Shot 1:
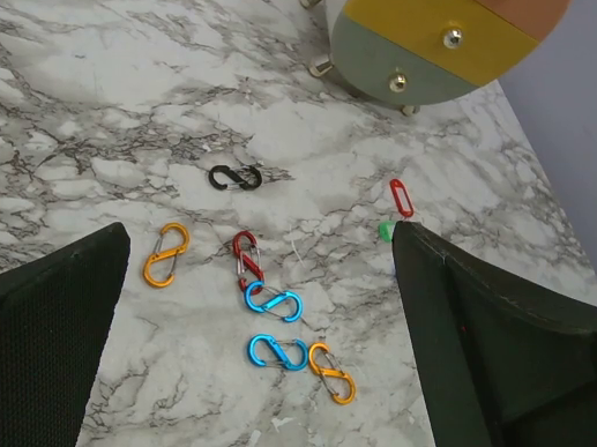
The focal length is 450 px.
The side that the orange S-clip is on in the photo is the left.
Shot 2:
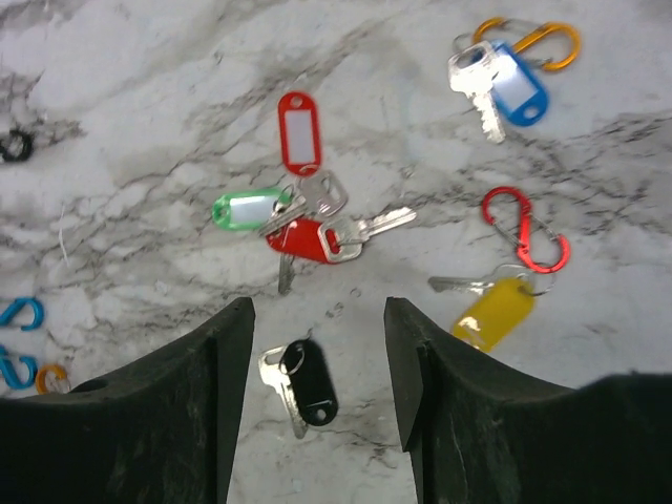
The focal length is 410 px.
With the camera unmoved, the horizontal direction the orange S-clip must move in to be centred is left.
